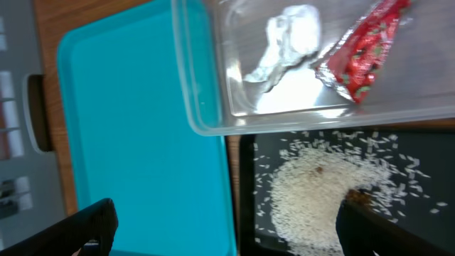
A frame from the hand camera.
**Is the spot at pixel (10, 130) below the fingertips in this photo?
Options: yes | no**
no

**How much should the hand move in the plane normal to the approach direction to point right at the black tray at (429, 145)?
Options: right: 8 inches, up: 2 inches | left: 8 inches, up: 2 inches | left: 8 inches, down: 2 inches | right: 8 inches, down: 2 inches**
right: 8 inches, down: 2 inches

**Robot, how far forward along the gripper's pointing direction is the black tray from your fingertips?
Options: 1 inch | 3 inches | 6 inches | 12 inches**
6 inches

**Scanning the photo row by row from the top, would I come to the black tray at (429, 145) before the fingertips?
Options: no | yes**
yes

